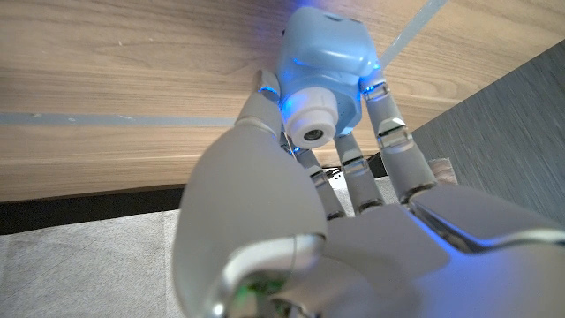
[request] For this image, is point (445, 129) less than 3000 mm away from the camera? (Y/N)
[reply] Y
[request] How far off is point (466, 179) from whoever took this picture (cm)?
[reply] about 129.3 cm
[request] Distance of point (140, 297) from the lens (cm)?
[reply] about 33.4 cm
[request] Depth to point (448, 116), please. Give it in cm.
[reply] about 139.6 cm
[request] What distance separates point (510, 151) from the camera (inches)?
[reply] about 43.9 in
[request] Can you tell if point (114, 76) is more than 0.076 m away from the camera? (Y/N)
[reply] Y
